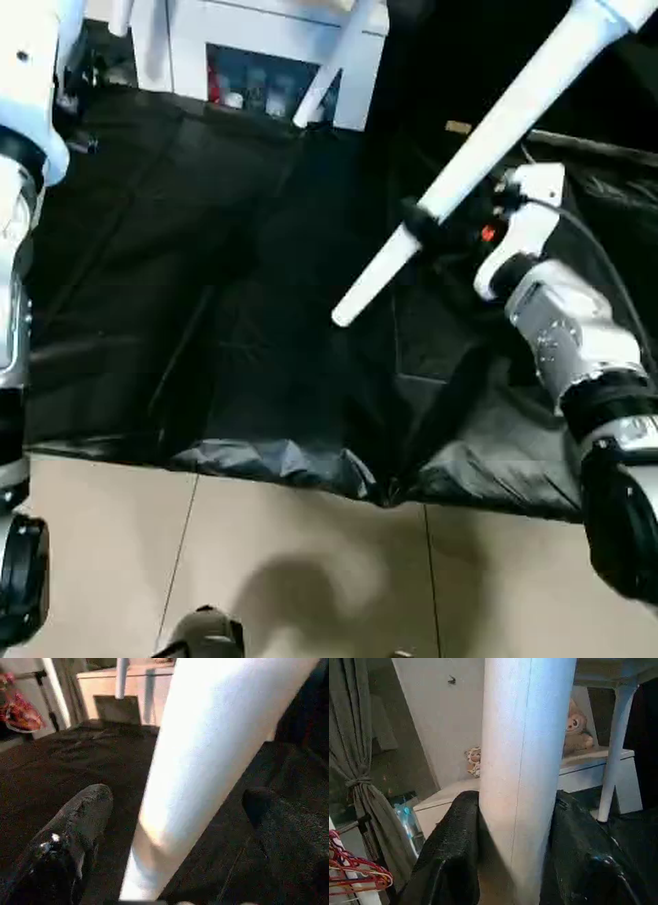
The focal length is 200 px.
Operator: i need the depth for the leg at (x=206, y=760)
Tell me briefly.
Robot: I'd estimate 7cm.
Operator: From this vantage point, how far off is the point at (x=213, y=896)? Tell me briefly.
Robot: Its depth is about 21cm.
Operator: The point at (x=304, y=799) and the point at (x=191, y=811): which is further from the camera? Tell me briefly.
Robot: The point at (x=304, y=799) is the more distant one.
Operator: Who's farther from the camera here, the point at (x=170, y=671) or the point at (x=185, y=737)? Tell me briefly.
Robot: the point at (x=170, y=671)
